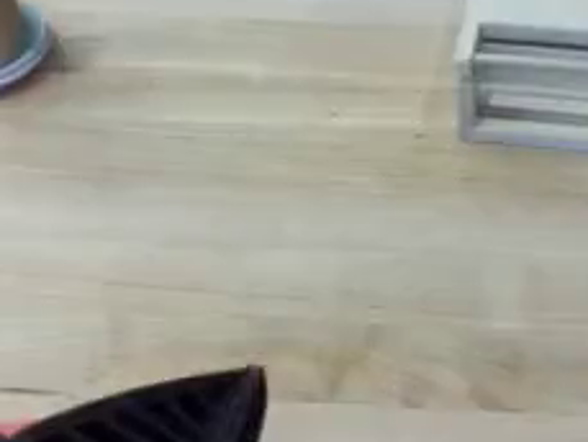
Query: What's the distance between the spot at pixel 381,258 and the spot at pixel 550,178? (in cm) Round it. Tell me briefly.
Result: It's about 11 cm.
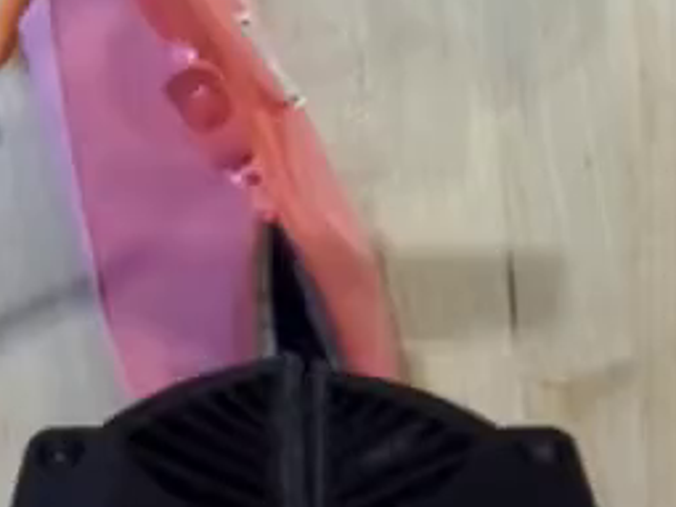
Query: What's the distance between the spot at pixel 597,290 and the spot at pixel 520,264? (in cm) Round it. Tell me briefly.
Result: It's about 3 cm.
